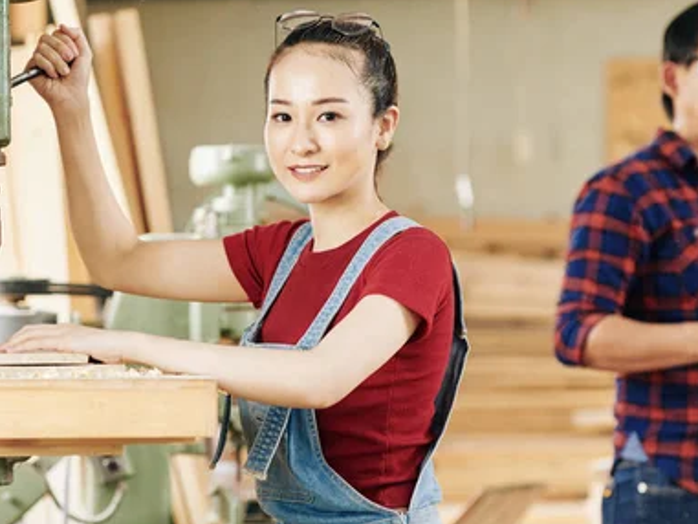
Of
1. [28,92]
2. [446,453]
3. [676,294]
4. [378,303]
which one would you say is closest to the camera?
[378,303]

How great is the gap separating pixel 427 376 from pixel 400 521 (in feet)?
0.61

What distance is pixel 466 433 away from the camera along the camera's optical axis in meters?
7.14

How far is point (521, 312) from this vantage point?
751 centimetres

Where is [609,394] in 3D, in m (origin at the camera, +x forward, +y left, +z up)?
(7.09, -1.14, -0.58)

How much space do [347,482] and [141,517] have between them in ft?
5.63

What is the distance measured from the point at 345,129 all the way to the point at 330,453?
0.41m

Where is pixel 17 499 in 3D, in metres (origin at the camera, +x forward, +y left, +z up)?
(3.50, 0.72, -0.51)

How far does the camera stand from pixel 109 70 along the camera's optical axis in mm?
5023

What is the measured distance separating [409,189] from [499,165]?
1.79 feet

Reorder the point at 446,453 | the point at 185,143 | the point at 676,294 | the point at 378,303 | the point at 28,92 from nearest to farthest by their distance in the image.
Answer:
the point at 378,303 < the point at 676,294 < the point at 28,92 < the point at 446,453 < the point at 185,143

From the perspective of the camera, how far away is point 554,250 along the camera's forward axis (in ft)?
26.5

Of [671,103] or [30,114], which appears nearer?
[671,103]

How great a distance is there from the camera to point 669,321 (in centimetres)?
321

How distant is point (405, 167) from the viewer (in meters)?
9.53

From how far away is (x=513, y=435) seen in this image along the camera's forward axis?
281 inches

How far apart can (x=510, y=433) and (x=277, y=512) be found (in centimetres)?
515

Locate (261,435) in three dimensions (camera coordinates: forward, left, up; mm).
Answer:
(2056, 112, -220)

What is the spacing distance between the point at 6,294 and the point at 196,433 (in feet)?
4.50

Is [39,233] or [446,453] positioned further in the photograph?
[446,453]

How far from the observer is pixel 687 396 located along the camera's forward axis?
10.4 ft

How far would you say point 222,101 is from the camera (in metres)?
9.61

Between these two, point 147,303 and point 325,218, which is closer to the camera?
point 325,218
